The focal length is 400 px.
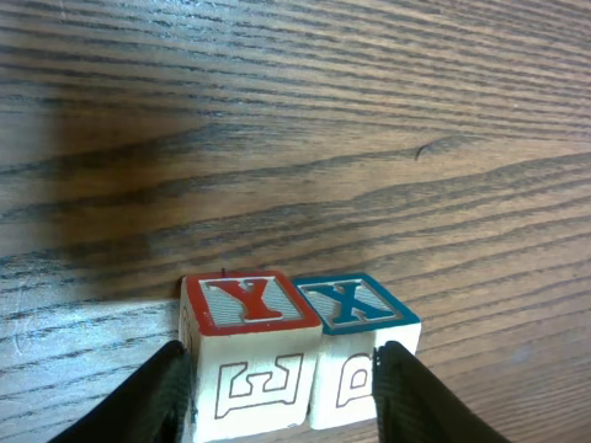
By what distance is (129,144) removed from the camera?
0.307ft

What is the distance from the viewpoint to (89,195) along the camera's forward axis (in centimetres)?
9.4

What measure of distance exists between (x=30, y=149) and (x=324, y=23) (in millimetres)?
76

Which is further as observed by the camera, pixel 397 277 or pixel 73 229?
pixel 397 277

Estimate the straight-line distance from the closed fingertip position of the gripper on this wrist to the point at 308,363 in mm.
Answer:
8

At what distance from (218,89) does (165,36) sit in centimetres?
1.6

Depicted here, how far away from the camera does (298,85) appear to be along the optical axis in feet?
0.34

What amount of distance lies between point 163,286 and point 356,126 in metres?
0.07

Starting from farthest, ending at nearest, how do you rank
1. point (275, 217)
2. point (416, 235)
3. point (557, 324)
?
1. point (557, 324)
2. point (416, 235)
3. point (275, 217)

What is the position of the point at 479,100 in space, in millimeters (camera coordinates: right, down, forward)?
(57, -38, 127)

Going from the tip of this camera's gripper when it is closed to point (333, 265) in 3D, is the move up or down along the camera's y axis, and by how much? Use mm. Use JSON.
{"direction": "up", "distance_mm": 20}

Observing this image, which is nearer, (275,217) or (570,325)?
(275,217)

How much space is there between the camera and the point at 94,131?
3.52 inches

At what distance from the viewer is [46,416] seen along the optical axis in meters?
0.11

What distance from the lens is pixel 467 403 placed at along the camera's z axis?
7.14 inches

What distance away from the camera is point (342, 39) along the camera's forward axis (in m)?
0.10

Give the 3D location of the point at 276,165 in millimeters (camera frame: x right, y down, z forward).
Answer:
(-5, -15, 109)

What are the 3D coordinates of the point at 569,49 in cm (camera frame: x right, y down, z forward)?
(8.9, -5.6, 13.4)

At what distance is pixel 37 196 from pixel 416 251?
114 mm

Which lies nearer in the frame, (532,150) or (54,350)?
(54,350)

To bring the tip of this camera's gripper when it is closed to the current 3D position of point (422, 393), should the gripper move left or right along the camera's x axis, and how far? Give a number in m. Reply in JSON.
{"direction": "right", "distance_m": 0.026}

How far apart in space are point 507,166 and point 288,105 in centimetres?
8.4

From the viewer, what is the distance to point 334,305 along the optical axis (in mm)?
110

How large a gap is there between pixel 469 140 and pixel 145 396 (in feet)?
0.39

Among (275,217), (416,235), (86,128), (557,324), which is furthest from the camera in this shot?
(557,324)

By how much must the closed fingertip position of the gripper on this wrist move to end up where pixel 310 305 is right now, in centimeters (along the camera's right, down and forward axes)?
(0.9, -1.1, 1.4)

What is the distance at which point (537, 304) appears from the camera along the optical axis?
175 millimetres
